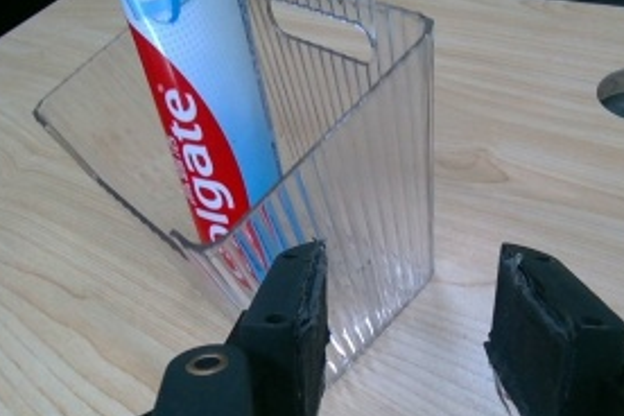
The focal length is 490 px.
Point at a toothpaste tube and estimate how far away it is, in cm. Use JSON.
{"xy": [188, 28], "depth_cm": 15.7}
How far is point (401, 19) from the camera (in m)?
0.141
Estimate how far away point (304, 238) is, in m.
0.134
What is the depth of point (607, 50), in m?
0.300
